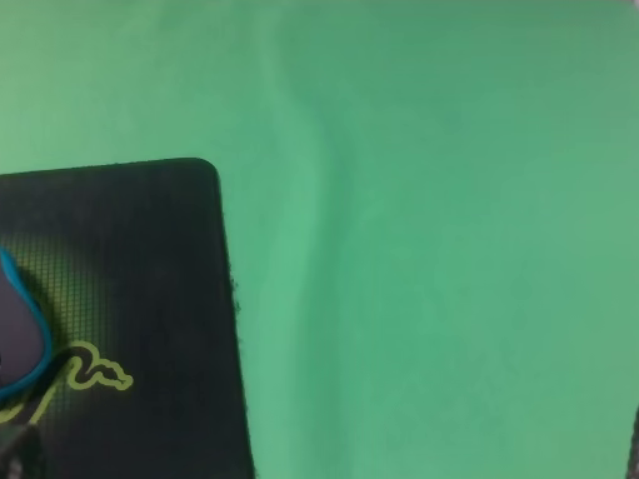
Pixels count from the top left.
* **larger camera distance the spot at [563, 56] or the spot at [314, 457]:** The spot at [563, 56]
* **larger camera distance the spot at [553, 240] or the spot at [46, 368]:** The spot at [553, 240]
* **larger camera distance the spot at [11, 353] or the spot at [410, 303]:** The spot at [410, 303]
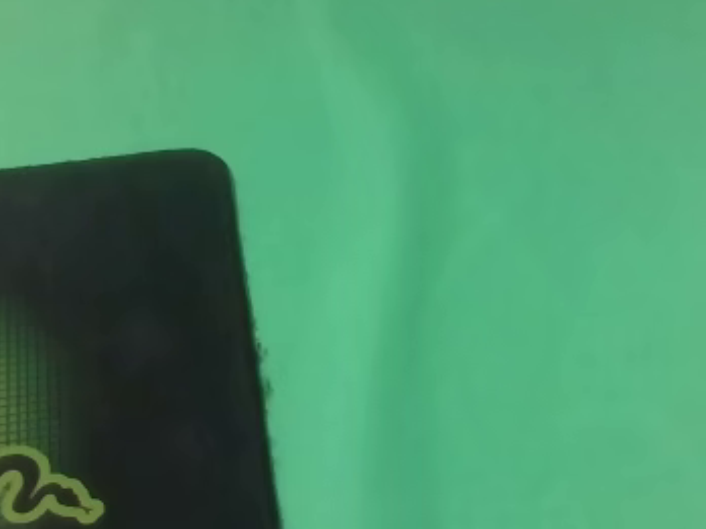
* **larger camera distance the spot at [171, 373] or the spot at [145, 27]:** The spot at [145, 27]
* **larger camera distance the spot at [347, 69] or the spot at [43, 430]:** The spot at [347, 69]
* **larger camera distance the spot at [122, 84] or the spot at [479, 481]:** The spot at [122, 84]
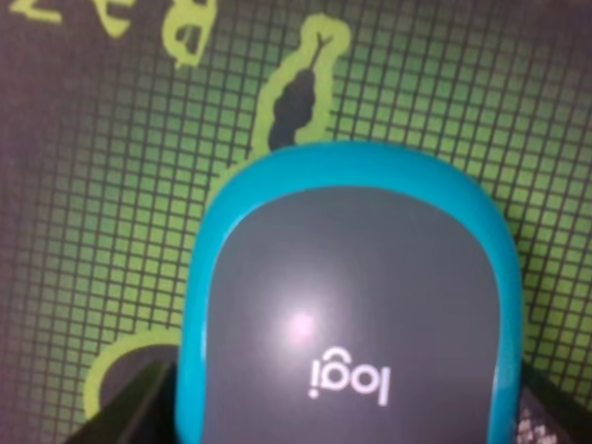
* **larger camera distance the spot at [44, 248] or the spot at [449, 356]:** The spot at [44, 248]
* **larger camera distance the spot at [346, 95] or the spot at [218, 344]:** The spot at [346, 95]
* **larger camera distance the spot at [299, 415] or the spot at [24, 260]:** The spot at [24, 260]
